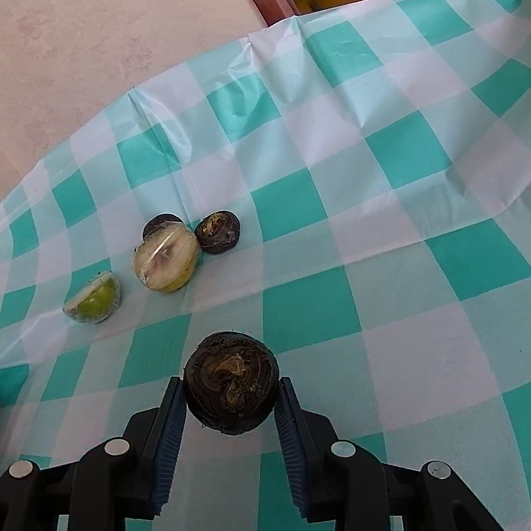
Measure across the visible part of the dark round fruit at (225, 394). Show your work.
Real size ~ 3.7 cm
Edge pixels: (212, 428), (249, 336)
Size in the image = sqrt((249 - 212)**2 + (428 - 336)**2) = 99 px
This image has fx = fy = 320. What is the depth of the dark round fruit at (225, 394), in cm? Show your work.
Distance from the camera = focal length * real size / size in the image = 320 * 3.7 / 99 = 12.0 cm
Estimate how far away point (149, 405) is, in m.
0.20
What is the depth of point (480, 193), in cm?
16.3
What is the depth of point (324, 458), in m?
0.08
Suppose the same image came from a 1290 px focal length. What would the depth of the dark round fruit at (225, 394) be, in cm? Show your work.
Distance from the camera = focal length * real size / size in the image = 1290 * 3.7 / 99 = 48.2 cm
